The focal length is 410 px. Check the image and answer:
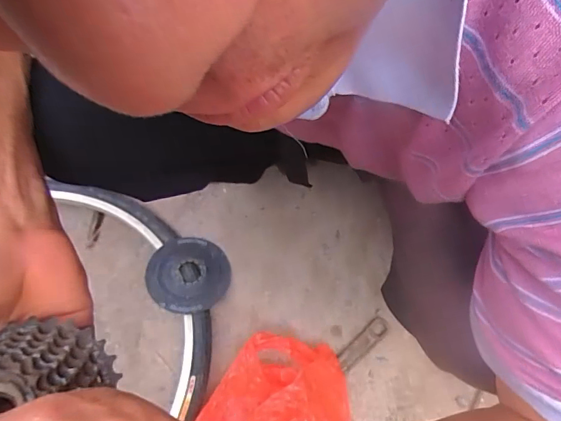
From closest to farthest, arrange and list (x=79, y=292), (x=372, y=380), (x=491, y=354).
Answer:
1. (x=491, y=354)
2. (x=79, y=292)
3. (x=372, y=380)

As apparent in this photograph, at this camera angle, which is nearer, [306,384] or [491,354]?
[491,354]

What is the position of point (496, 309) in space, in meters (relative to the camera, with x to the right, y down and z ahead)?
(0.118, 0.054, 0.210)

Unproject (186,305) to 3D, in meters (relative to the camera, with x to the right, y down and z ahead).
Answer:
(-0.149, 0.153, 0.685)

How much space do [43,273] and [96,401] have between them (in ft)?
0.445

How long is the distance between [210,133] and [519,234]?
57.1cm

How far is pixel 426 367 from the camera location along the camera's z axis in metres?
0.624

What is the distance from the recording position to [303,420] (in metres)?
0.546

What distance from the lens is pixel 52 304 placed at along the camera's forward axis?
0.301 metres

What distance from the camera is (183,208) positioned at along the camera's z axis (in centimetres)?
76.7

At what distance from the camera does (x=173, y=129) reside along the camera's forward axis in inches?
25.73

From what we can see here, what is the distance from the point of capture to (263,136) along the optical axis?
2.351 feet

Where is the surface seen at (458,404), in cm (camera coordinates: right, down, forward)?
(27.5, 29.9, 60.4)

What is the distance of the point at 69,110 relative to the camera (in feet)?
1.817

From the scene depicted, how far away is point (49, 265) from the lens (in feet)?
0.983

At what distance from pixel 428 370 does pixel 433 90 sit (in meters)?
0.563

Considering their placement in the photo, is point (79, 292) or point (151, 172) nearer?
point (79, 292)

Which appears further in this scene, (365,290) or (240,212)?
(240,212)

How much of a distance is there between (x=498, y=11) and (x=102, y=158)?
0.525m

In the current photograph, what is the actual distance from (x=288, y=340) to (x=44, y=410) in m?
0.486

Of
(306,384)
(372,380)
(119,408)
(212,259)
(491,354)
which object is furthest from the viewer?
(212,259)

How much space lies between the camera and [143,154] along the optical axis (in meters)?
0.614

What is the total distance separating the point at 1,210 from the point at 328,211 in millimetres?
513
